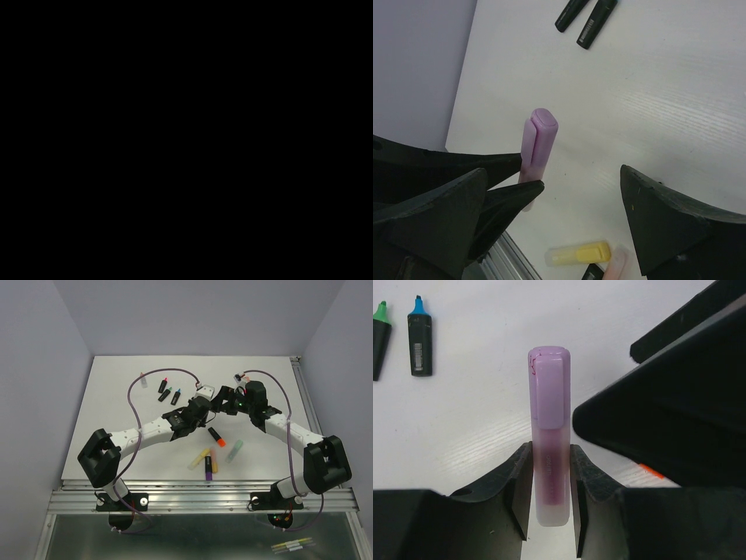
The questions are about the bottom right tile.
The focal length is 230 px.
For the pastel purple pen at <549, 455>, the width is 23 mm.
Along its longest axis, the pastel purple pen at <549, 455> measures 116 mm.
The camera sees the pastel purple pen at <549, 455> at a depth of 140 mm.
